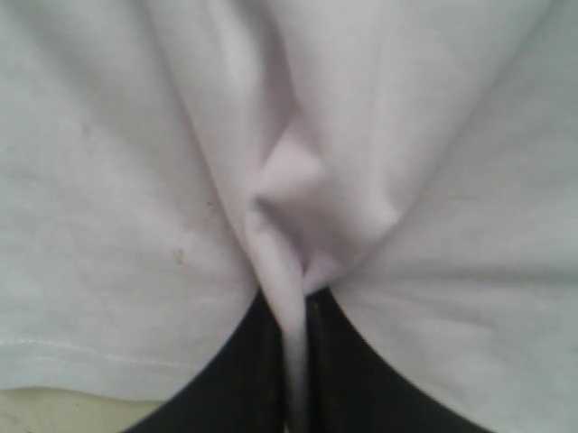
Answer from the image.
Query: Please tell me the depth of the spot at pixel column 83, row 141 as seen from the camera.
Result: 12.0 centimeters
Query: Range to the spot at pixel column 157, row 261?
Result: 13.1 centimeters
Query: How far is the spot at pixel column 518, row 314 from where the picture was taken?
Result: 13.3 centimeters
